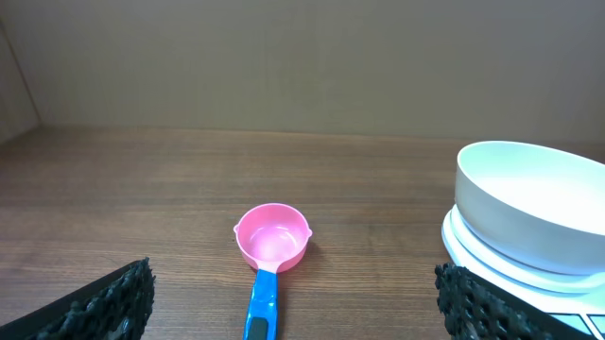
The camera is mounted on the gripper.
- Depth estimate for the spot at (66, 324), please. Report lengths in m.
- Close to 0.062 meters.
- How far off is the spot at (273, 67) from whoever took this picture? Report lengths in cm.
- The spot at (273, 67) sits about 56.2 centimeters away.
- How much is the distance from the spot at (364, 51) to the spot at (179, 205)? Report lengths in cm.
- About 40.3 centimeters apart.
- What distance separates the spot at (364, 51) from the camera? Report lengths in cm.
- The camera is 54.8 centimeters from the spot at (364, 51).
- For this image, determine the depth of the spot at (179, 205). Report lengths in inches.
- It's 15.7 inches away.
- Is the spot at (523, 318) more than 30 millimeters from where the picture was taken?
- yes
